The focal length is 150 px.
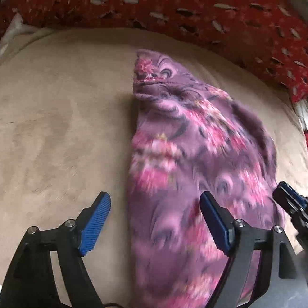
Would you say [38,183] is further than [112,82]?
No

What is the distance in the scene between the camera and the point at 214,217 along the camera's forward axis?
0.273 ft

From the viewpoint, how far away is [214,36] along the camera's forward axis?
0.235m

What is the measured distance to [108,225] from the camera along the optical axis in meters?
0.123

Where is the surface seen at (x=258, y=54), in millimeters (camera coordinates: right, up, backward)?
(266, 259, -234)

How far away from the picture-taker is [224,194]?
125 mm

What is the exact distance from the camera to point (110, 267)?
109 millimetres

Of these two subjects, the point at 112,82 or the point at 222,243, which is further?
the point at 112,82

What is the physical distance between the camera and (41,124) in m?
0.137

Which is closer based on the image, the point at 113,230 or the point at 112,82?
the point at 113,230

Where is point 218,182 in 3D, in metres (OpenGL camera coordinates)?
(0.062, -0.027, -0.128)

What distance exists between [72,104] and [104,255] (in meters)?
0.172

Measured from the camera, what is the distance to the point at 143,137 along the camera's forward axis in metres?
0.123

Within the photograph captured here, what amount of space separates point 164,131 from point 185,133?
0.061ft

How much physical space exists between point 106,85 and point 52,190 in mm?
140

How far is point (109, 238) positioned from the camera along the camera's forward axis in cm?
11.9

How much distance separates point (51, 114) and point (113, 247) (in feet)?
0.545

